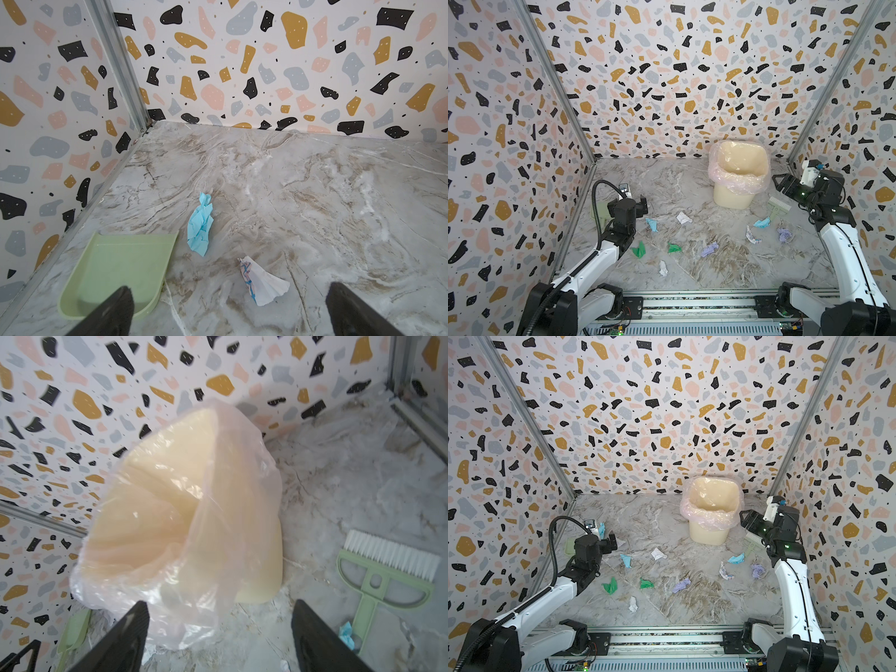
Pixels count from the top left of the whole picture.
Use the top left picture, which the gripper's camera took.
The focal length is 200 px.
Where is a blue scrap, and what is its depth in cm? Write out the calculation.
Location: (201, 227)
Edge pixels: (188, 221), (210, 226)
Span in the image = sqrt((210 - 188)^2 + (226 - 221)^2) = 23 px
Real span ≈ 3.5 cm
Distance = focal length * real span / span in the image = 200 * 3.5 / 23 = 30.4 cm
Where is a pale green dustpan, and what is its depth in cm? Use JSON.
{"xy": [121, 267], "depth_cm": 28.0}
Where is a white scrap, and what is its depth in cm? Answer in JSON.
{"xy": [263, 283], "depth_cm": 25.1}
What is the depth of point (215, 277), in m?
0.267
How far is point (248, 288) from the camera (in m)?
0.256
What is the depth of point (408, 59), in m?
0.369
